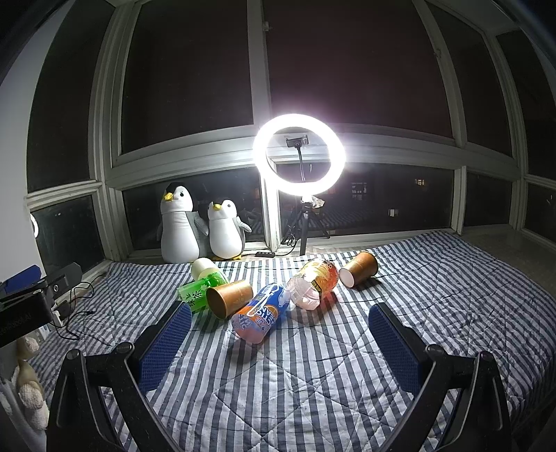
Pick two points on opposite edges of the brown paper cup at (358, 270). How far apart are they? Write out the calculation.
True size ≈ 6.0 cm
Edge pixels: (352, 259), (364, 280)
Apparent size = sqrt((364 - 352)^2 + (280 - 259)^2) = 24 px
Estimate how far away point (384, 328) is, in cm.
9.2
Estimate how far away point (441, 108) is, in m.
0.648
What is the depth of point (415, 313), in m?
0.372
